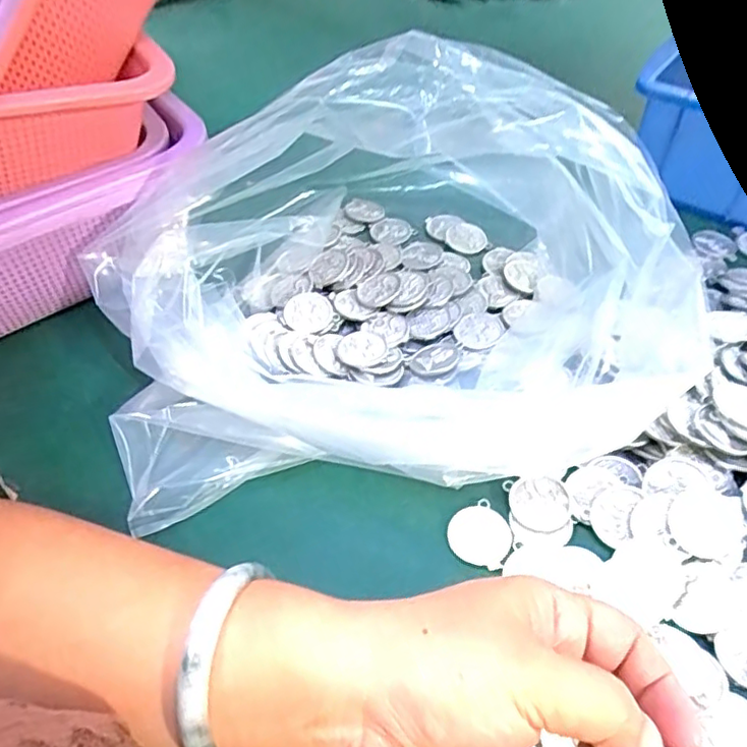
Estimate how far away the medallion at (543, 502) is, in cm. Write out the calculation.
Opposite edges: (508, 505), (569, 505)
Physical size ≈ 3.0 cm
Apparent size = 569 − 508 = 61 px
Focal length ≈ 630 px
Depth = focal length × physical size ÷ apparent size = 630 × 3.0 ÷ 61 = 31.0 cm
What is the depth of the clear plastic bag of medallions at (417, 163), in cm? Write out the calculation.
Opposite edges: (103, 314), (675, 210)
Physical size ≈ 31.9 cm
Apparent size = √((675 − 103)² + (314 − 210)²) = 581 px
Depth = focal length × physical size ÷ apparent size = 630 × 31.9 ÷ 581 = 34.6 cm
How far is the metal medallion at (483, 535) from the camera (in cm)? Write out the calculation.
Opposite edges: (486, 499), (487, 569)
Physical size ≈ 3.3 cm
Apparent size = √((487 − 486)² + (569 − 499)²) = 70 px
Depth = focal length × physical size ÷ apparent size = 630 × 3.3 ÷ 70 = 29.7 cm
